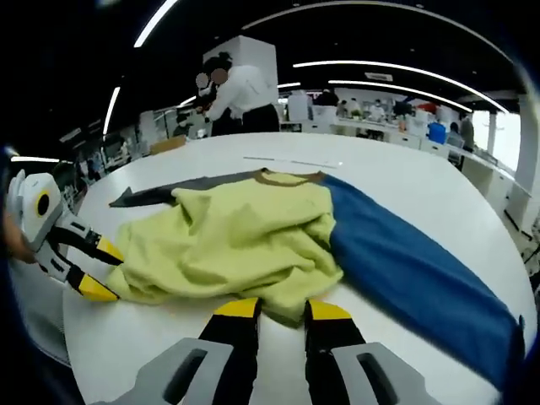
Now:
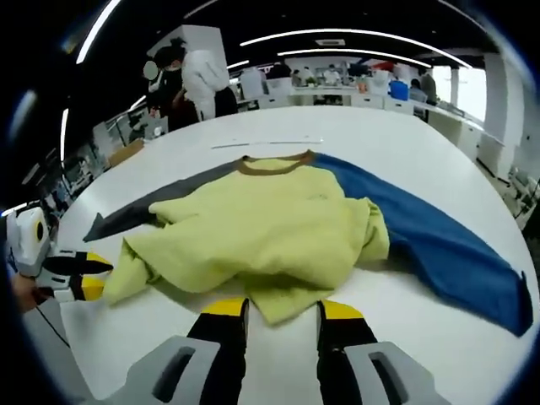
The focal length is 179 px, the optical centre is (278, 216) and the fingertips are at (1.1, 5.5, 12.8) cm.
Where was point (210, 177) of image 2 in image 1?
[230, 180]
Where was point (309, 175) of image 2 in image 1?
[311, 191]
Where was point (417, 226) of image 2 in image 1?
[401, 248]
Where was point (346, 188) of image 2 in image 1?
[337, 206]
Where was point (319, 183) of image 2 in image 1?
[317, 199]
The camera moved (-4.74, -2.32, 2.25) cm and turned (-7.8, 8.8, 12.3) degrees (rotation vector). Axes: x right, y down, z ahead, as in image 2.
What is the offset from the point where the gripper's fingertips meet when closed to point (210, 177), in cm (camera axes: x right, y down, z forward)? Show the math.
Match in image 1: (230, 180)
Lens distortion: too large to triangulate
Depth by eye ≈ 29.8 cm
Right of the camera ≈ -12.1 cm
Down from the camera ≈ -7.0 cm
From the fingertips = (right, down, depth) - fingertips = (-12.1, -7.0, 29.8) - (1.1, 5.5, 12.8) = (-13.2, -12.5, 17.0) cm
Between the fingers? no
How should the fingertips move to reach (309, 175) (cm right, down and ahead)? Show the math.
Match in image 1: (311, 191)
Lens distortion: small
With the camera's turn undone = (311, 191) rotated by (7.8, -8.8, -12.3) degrees = (275, 163)
Parallax in x = 275 - 309 = -34 px
Pixels from centre = 275 - 278 = -3 px
Depth = (focal length * move right - pixels from centre * move ahead) / parallax = (179 * (-4.74) - (-3) * 2.25) / (-34) = (-848.46 - (-6.75)) / (-34) = -841.71 / (-34) = 24.8 cm
Right of the camera ≈ 4.3 cm
Down from the camera ≈ -5.9 cm
From the fingertips = (right, down, depth) - fingertips = (4.3, -5.9, 24.8) - (1.1, 5.5, 12.8) = (3.2, -11.4, 12.0) cm
Between the fingers? no
